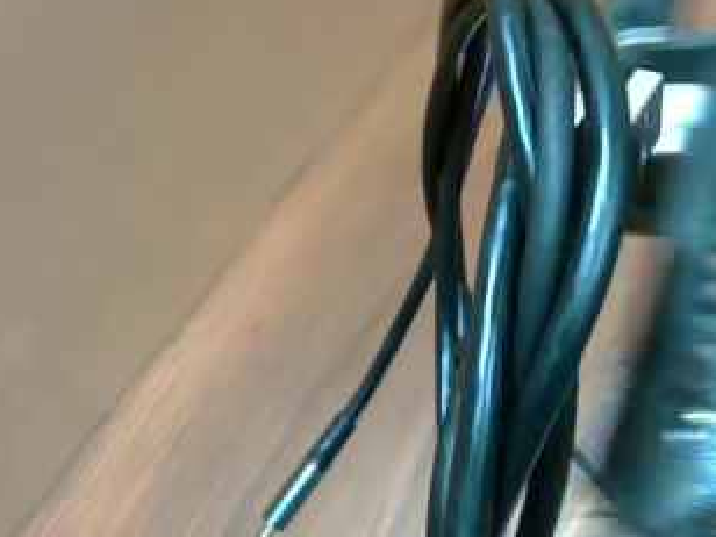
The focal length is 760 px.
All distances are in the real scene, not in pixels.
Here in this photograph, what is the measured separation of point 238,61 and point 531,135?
0.590 metres

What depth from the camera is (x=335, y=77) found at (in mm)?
740

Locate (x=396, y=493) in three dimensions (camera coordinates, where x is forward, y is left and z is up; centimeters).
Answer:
(48.5, -2.6, -14.7)

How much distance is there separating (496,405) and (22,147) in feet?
1.673

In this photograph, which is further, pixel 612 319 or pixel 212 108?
pixel 212 108

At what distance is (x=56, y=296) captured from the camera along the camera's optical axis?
0.574 m

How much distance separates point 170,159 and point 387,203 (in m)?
0.176

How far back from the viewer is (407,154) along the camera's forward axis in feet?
2.273

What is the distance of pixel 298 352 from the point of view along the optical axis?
1.949 ft

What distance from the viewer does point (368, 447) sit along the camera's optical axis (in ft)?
1.690

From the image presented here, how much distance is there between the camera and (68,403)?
598mm

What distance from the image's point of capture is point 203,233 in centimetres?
66.1

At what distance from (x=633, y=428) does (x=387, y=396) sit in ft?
1.408

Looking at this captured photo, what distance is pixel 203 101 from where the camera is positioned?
63.4 centimetres

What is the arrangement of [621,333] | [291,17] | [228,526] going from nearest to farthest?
[621,333] < [228,526] < [291,17]

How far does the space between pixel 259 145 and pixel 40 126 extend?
0.193 meters

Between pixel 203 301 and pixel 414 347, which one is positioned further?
pixel 203 301

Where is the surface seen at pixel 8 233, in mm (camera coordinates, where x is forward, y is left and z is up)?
(538, 227, 21)

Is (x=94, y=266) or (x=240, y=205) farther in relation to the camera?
(x=240, y=205)

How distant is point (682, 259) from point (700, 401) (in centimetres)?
2.3

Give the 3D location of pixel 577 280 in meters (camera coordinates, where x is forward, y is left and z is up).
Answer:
(0.089, -0.027, -0.001)

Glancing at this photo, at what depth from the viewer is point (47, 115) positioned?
0.542m

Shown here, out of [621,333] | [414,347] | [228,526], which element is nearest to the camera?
[621,333]
